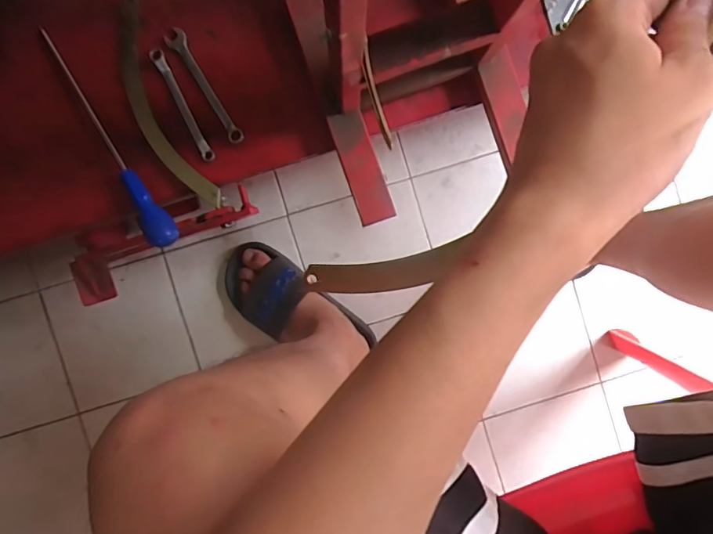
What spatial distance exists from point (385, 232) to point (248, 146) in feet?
0.86

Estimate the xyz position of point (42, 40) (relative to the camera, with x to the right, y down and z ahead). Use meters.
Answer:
(-0.336, -0.243, 0.509)

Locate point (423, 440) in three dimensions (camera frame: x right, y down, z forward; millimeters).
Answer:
(23, 61, 166)

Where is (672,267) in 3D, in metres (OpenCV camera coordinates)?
(0.297, 0.000, 0.446)

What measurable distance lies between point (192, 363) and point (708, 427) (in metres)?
0.64

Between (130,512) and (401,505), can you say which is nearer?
(401,505)

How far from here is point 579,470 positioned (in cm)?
38.7

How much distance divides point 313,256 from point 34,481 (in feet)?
1.74

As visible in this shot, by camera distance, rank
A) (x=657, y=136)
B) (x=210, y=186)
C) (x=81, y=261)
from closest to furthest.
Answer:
(x=657, y=136) → (x=210, y=186) → (x=81, y=261)

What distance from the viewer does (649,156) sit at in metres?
0.16

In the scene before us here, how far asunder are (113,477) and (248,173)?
373mm

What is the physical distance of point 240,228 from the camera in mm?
711

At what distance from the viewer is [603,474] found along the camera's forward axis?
14.94 inches

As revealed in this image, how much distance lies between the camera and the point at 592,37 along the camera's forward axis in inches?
7.06

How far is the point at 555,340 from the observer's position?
0.74 meters

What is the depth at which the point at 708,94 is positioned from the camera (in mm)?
165

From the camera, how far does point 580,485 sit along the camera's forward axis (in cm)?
37.9

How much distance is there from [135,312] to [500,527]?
0.57 m

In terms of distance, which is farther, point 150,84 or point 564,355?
point 564,355

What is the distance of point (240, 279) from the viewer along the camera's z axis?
0.69 metres

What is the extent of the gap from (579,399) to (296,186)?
1.812ft

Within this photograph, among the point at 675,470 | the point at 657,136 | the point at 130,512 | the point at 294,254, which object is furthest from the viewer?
the point at 294,254

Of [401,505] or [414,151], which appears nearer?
[401,505]
